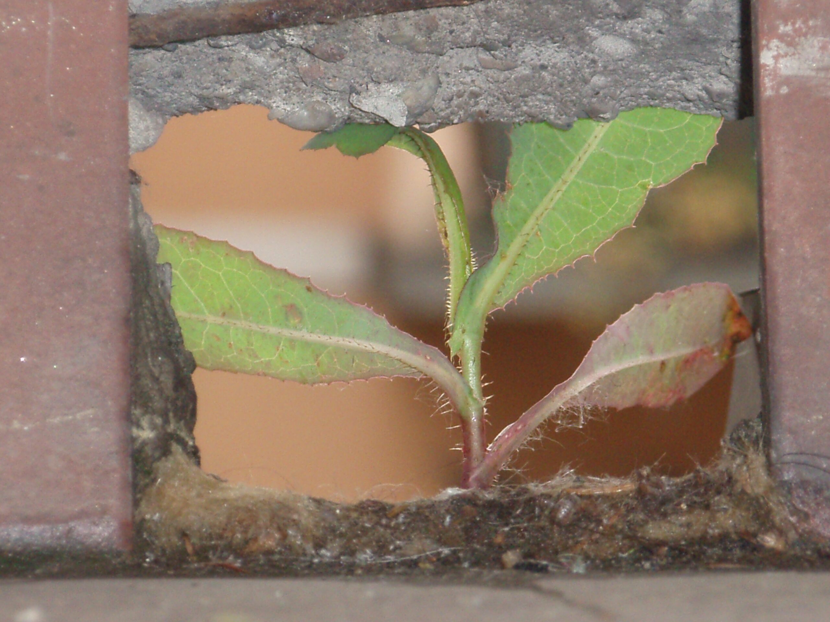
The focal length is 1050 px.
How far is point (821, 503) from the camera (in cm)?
11.2
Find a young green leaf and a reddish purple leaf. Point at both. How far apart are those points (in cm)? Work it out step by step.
Young green leaf: at (287, 323), depth ≈ 13.8 cm
Reddish purple leaf: at (640, 362), depth ≈ 14.0 cm
Gap across the image ≈ 4.7 cm
Depth gap = 14.0 - 13.8 = 0.2 cm
Distance = √(gap across the image² + depth gap²) = √(4.7² + 0.2²) = 4.7 cm
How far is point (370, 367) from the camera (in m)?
0.140
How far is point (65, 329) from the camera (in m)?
0.111
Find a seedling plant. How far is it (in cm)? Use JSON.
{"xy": [525, 253], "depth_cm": 14.0}
